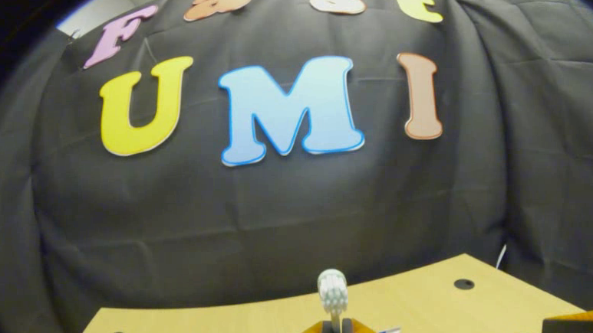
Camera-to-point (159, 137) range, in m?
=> 0.638 m
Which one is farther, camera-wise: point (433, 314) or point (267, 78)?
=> Point (267, 78)
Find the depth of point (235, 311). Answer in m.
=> 0.488 m
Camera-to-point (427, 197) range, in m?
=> 0.687 m
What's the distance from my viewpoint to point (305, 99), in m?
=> 0.693 m
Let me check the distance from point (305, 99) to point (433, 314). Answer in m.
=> 0.709 m
